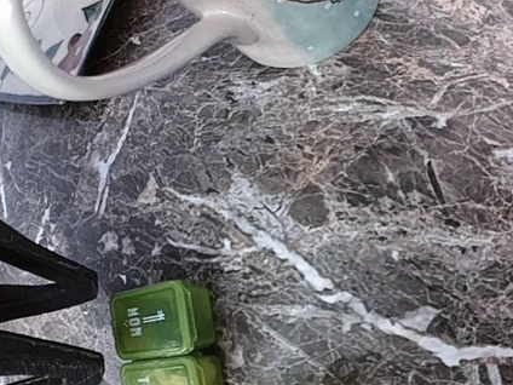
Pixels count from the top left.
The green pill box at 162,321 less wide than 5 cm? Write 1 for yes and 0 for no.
1

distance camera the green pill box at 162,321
14.9 cm

